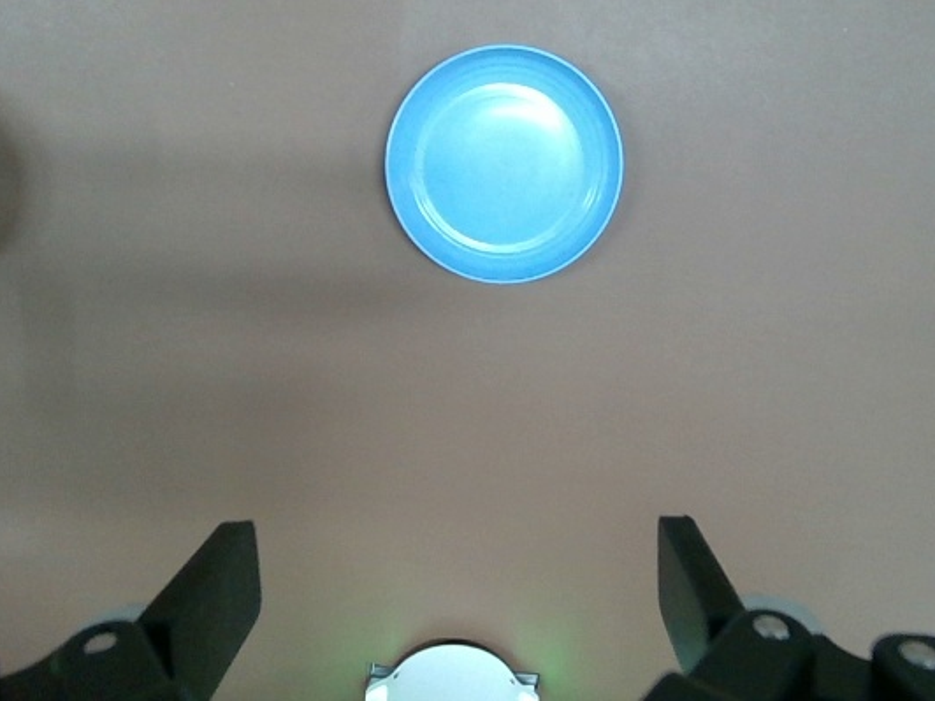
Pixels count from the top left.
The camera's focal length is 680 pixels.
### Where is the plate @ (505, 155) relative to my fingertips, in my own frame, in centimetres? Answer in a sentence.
The gripper-frame move from the fingertips to the plate @ (505, 155) is 1.7 cm to the right, 11.8 cm up and 43.0 cm forward.

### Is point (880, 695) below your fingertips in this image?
Yes.

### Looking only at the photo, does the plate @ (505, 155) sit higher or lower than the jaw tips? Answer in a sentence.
In the photo, the plate @ (505, 155) appears higher than the jaw tips.

